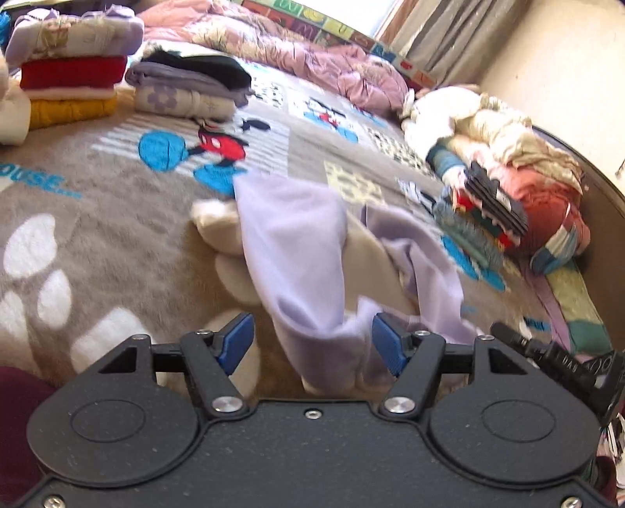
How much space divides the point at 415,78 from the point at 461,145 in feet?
3.427

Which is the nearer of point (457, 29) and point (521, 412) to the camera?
point (521, 412)

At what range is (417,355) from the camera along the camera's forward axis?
0.082 metres

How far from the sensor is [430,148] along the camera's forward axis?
1.070 m

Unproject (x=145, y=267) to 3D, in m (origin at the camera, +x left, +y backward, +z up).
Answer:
(0.156, -0.237, -0.015)

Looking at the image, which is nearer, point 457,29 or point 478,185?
point 478,185

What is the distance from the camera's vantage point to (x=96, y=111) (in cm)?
34.1

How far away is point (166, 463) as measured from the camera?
1.50 inches

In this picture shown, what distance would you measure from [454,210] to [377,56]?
58.48 inches

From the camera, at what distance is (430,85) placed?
1707mm

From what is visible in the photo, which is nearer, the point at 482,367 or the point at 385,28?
the point at 482,367

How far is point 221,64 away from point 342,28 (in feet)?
4.759

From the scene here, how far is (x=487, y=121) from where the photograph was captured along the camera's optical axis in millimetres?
881

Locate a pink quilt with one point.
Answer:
[312, 59]

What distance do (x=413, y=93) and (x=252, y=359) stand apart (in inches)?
69.63

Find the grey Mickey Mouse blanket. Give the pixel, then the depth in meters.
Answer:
(97,195), 0.256 meters

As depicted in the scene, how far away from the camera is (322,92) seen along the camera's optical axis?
4.113 ft

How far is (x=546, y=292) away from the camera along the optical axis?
0.714 meters

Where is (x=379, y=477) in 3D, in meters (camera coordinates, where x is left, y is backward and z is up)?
(-0.012, -0.039, -0.040)
